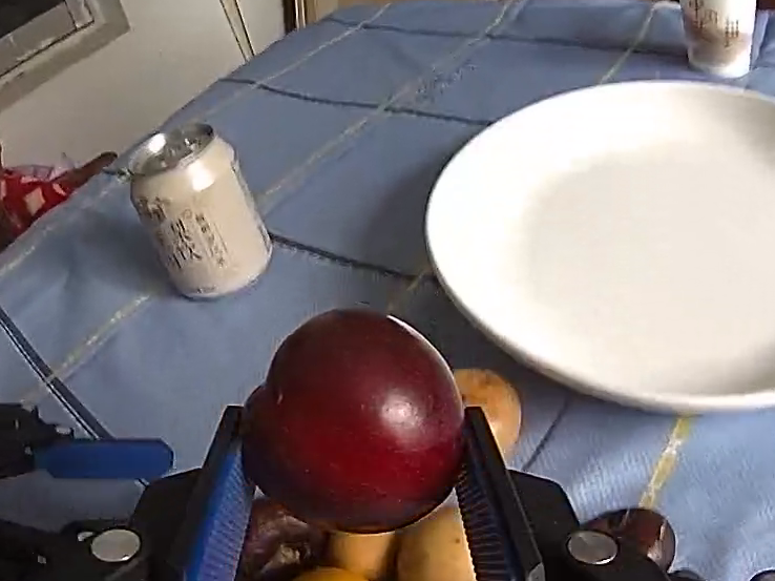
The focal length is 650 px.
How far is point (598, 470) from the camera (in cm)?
22.7
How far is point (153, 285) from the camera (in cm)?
40.5
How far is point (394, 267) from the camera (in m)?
0.355
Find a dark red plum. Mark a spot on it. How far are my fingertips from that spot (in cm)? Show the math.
Where the fingertips would meet: pixel (362, 439), depth ≈ 12.9 cm
Dark red plum: pixel (354, 434), depth ≈ 9.9 cm
Ahead = object depth - fingertip depth = 9.9 - 12.9 = -3.0 cm
Right of the fingertips ≈ -0.2 cm
Down from the fingertips ≈ -0.9 cm
Total distance = √(ahead² + right² + down²) = √((-3.0)² + (-0.2)² + (-0.9)²) = 3.1 cm
